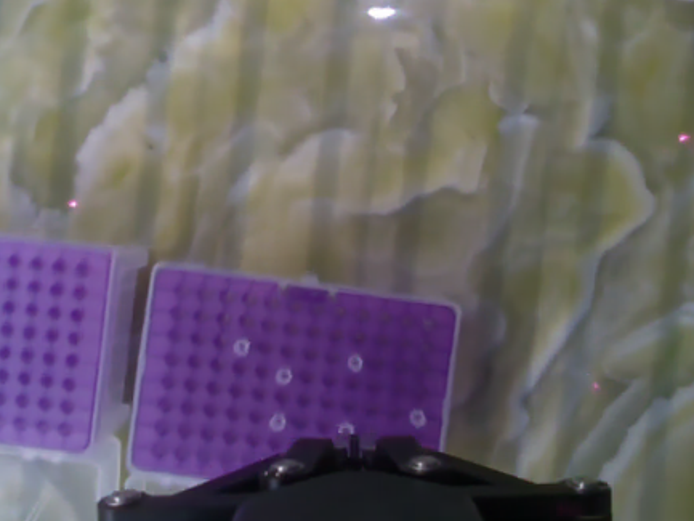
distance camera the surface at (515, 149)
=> about 32.0 centimetres
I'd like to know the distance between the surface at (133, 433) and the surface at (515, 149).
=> about 19.9 centimetres
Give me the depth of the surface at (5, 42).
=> about 33.1 centimetres
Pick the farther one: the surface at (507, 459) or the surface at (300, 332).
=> the surface at (507, 459)
